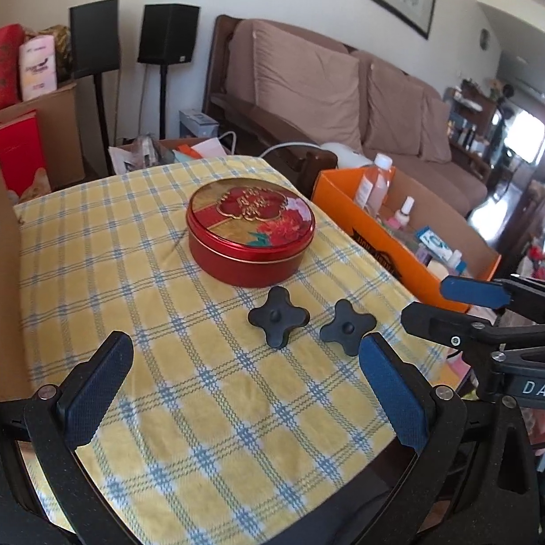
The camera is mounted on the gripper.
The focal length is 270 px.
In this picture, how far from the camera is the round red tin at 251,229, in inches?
8.2 inches.
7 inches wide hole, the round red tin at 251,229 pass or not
Yep.
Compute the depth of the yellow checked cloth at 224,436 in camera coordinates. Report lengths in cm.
13.8 centimeters.
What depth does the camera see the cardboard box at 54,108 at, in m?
0.455 meters.
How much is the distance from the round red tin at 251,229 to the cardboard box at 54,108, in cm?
61.1 centimeters.
